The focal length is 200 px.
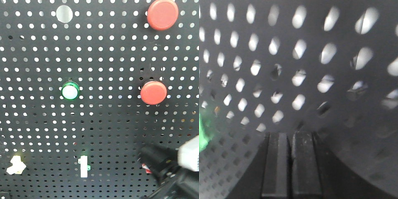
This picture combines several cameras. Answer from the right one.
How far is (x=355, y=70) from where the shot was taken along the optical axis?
109mm

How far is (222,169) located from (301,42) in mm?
161

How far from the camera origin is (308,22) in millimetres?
106

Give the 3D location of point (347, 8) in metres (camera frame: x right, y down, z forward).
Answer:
(0.023, -0.043, 0.096)

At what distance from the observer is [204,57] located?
0.15 meters

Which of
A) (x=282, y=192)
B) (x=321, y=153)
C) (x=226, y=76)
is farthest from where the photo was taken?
(x=226, y=76)

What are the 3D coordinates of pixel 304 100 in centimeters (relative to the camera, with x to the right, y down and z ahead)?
(0.3, 0.0, 12.8)

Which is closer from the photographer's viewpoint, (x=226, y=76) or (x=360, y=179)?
(x=360, y=179)

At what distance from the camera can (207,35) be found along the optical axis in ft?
0.47

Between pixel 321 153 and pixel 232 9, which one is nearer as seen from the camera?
pixel 321 153

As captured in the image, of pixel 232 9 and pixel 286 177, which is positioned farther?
pixel 232 9

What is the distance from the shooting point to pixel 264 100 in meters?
0.14

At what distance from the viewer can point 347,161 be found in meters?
0.13

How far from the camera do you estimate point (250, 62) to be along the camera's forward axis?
134 millimetres

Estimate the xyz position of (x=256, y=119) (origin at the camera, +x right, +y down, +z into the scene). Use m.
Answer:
(-0.032, 0.015, 0.154)

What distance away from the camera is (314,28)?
10.6 cm

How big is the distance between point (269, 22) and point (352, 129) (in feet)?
0.26

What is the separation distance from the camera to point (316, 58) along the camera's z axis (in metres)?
0.11

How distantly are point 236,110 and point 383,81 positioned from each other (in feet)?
0.36

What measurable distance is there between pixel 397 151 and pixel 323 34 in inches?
2.91

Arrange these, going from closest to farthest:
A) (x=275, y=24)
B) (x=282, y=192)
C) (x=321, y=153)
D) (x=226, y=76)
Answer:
(x=282, y=192) < (x=321, y=153) < (x=275, y=24) < (x=226, y=76)

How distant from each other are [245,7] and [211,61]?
2.11 inches
